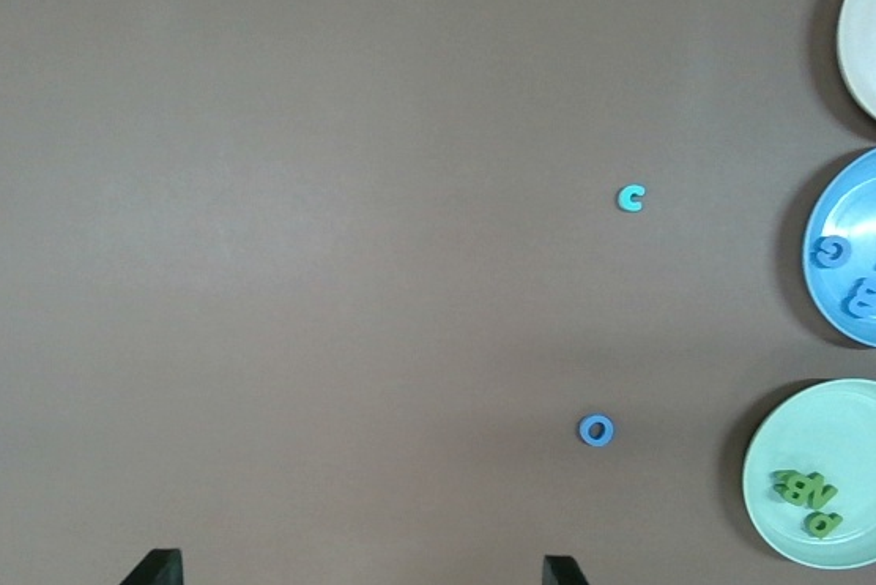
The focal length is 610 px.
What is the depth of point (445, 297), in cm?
61.9
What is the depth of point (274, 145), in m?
0.603
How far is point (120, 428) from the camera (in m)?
0.645
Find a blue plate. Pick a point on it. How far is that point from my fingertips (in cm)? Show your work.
Where the fingertips would meet: at (363, 584), depth ≈ 16.4 cm
Blue plate: at (853, 204), depth ≈ 58.9 cm
Ahead = object depth - fingertip depth = 58.9 - 16.4 = 42.5 cm
Right of the fingertips ≈ 45.0 cm
Down from the fingertips ≈ -20.8 cm
Straight-line distance = sqrt(ahead^2 + right^2 + down^2) = sqrt(42.5^2 + 45.0^2 + (-20.8)^2) = 65.3 cm
